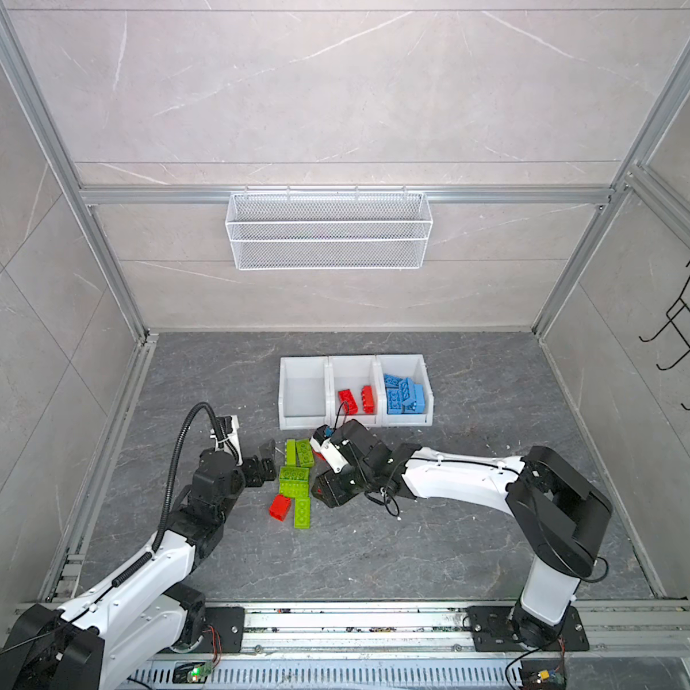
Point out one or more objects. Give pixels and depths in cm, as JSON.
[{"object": "blue brick", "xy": [402, 395], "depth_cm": 102.2}, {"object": "small red square brick", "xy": [280, 504], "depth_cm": 88.9}, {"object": "red brick under arch", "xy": [368, 393], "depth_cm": 105.4}, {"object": "green brick", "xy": [302, 507], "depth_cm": 89.2}, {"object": "green brick", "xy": [286, 474], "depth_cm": 92.7}, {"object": "green brick", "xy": [290, 445], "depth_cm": 95.6}]
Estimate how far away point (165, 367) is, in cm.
115.0
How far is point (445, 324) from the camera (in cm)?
126.7
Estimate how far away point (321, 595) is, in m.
0.790
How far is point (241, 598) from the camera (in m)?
0.786
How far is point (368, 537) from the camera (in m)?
0.858
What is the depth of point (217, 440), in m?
0.720
